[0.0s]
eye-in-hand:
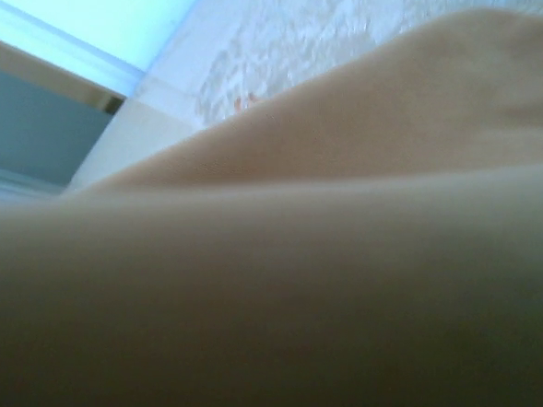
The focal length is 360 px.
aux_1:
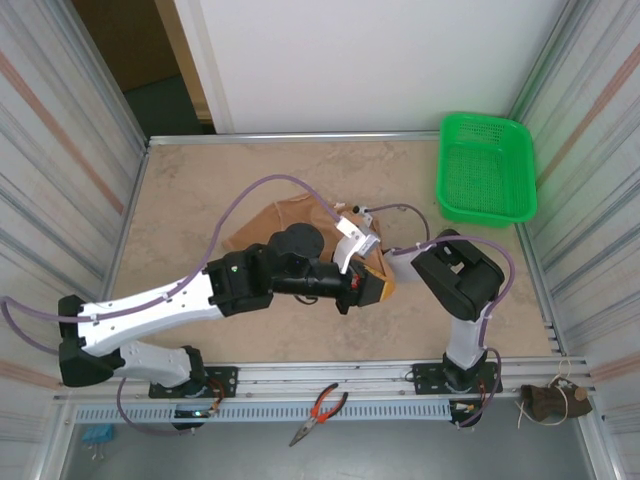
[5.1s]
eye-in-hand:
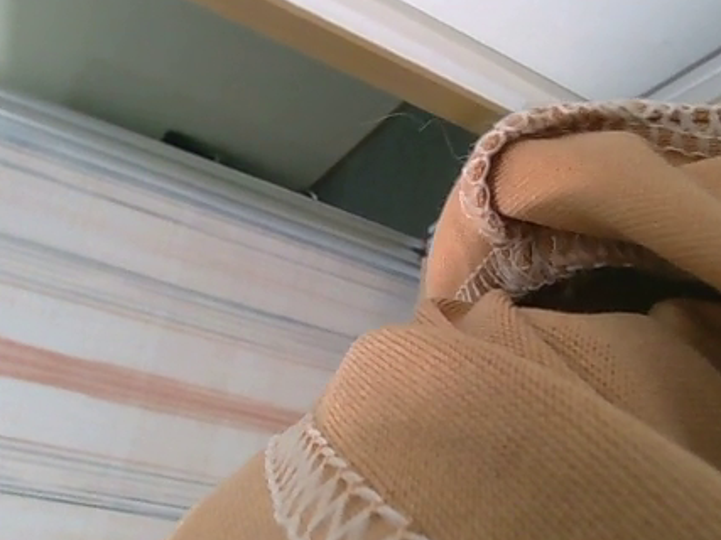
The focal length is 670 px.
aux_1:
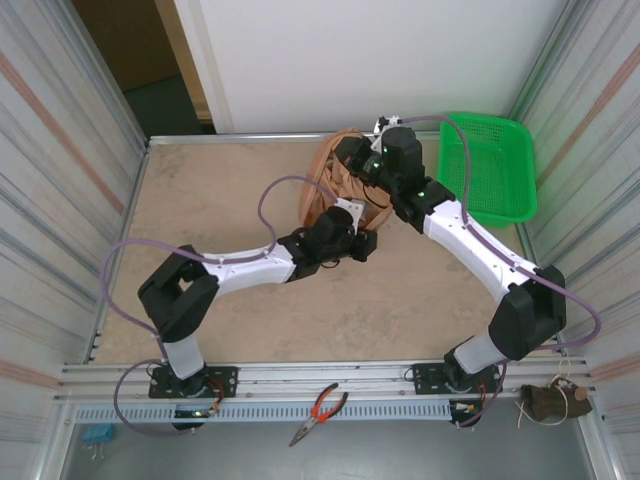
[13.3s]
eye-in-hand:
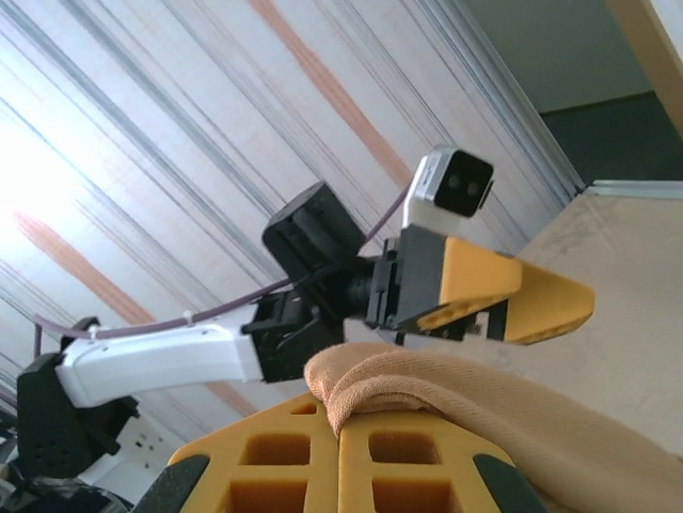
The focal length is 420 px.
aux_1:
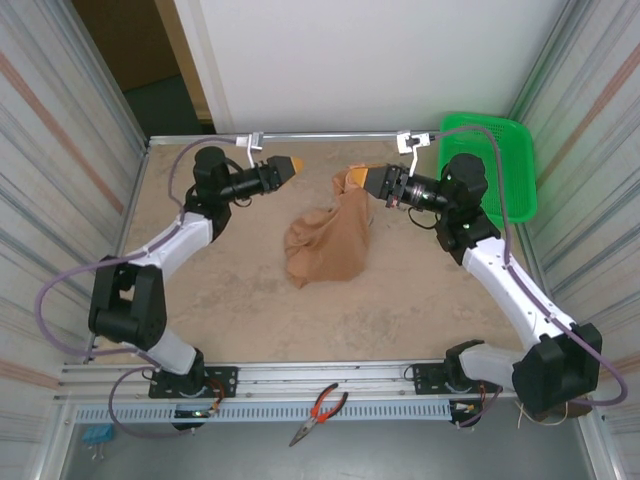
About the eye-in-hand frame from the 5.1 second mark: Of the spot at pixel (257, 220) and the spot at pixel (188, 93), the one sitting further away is the spot at pixel (188, 93).
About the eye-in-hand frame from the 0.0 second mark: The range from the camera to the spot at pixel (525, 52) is 0.117 metres.
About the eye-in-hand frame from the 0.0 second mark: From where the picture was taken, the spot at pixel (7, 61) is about 0.513 metres away.
